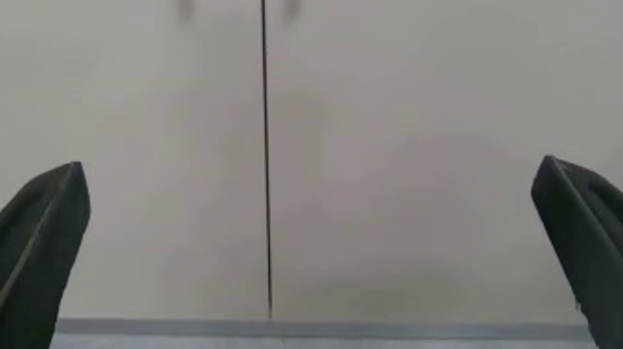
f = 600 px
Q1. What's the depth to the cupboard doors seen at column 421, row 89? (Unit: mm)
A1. 523 millimetres.

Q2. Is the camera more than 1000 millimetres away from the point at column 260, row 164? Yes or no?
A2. No.

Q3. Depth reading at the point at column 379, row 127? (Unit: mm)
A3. 547 millimetres.

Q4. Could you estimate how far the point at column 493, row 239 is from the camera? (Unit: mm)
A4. 649 millimetres.

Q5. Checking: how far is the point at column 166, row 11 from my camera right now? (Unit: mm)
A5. 467 millimetres.

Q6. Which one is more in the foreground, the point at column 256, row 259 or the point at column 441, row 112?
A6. The point at column 441, row 112.

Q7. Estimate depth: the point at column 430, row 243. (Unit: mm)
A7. 651 millimetres.

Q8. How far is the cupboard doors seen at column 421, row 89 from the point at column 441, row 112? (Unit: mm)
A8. 33 millimetres.

